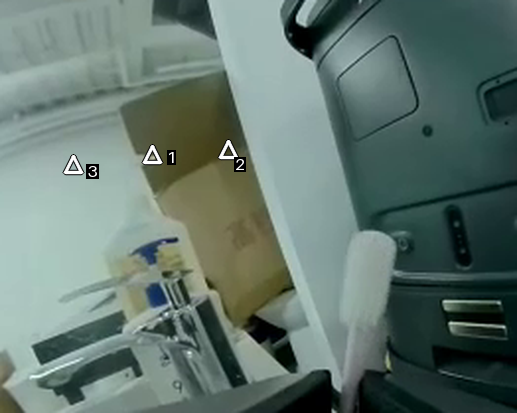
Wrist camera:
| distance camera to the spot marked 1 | 84.5 centimeters |
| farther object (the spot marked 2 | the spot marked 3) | the spot marked 3 |
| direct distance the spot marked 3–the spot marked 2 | 279.9 centimeters |
